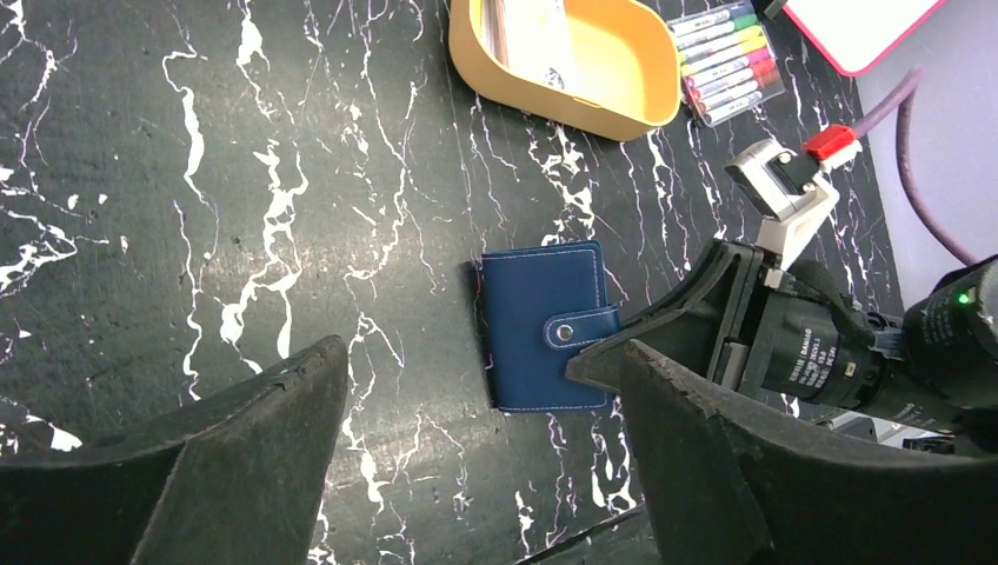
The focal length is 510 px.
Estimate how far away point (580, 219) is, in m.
0.396
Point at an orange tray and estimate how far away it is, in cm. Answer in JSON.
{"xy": [625, 32], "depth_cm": 42.0}
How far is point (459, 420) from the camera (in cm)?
32.7
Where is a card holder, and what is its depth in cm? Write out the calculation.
Location: (549, 312)
Edges: (545, 246), (559, 410)
Size in the image = sqrt((559 - 545)**2 + (410 - 246)**2) = 165 px
Real size ~ 10.4 cm
Depth = focal length * real size / size in the image = 510 * 10.4 / 165 = 32.1 cm
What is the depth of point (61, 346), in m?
0.234
